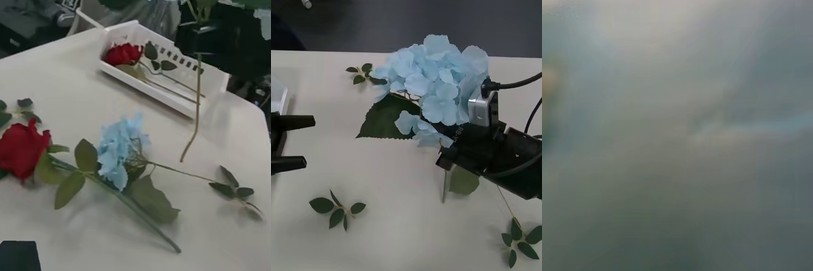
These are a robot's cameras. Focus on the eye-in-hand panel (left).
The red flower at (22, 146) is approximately 2.3 inches in width.
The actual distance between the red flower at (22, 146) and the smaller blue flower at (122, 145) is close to 5.8 inches.
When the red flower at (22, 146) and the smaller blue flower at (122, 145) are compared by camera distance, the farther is the smaller blue flower.
